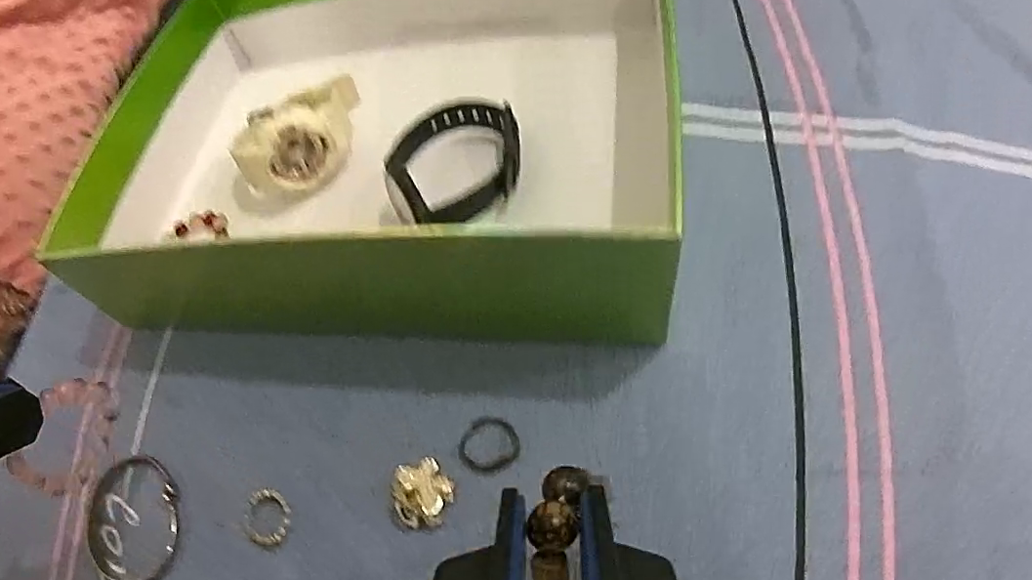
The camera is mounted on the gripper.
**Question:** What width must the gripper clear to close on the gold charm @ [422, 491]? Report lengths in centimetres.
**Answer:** About 2.2 centimetres.

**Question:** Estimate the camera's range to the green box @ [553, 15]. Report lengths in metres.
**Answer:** About 0.299 metres.

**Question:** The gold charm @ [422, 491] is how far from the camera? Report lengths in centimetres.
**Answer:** About 19.9 centimetres.

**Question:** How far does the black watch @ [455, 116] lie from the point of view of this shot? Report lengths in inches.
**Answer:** About 10.3 inches.

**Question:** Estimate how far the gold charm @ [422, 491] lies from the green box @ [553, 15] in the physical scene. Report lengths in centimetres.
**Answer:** About 26.1 centimetres.

